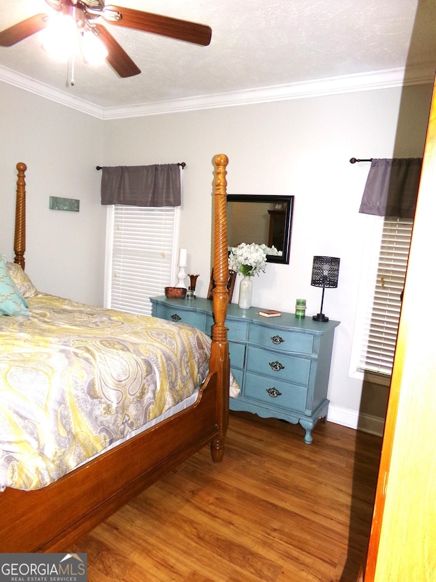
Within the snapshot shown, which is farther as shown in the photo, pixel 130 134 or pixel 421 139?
pixel 130 134

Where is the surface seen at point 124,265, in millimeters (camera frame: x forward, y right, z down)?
(4301, -1016, -273)

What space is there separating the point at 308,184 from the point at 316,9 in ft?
4.17

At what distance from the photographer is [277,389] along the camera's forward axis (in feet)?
9.62

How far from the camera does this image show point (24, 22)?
1.86 metres

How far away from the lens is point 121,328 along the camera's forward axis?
2.27 meters

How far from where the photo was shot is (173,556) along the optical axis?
1.76 m

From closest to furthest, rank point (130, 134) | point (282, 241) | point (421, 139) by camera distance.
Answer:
point (421, 139), point (282, 241), point (130, 134)

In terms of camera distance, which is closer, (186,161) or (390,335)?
(390,335)

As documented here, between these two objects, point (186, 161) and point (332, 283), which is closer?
point (332, 283)

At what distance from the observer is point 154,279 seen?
4113 millimetres

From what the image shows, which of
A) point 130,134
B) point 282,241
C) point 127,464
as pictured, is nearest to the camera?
point 127,464

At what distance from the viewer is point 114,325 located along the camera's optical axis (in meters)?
2.34

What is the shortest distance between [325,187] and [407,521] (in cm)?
277

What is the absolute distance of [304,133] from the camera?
3227mm

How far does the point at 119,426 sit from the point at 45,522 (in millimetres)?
437

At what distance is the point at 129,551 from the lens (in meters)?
1.77

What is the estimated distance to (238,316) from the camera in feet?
10.0

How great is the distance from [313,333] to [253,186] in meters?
1.45

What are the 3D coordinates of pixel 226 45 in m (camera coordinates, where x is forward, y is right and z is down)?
(2.63, 0.06, -1.63)

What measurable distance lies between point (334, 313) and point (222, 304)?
4.04 ft

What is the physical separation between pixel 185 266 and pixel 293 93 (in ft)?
5.78

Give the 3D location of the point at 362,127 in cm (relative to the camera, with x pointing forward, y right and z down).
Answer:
(300, 109, -123)
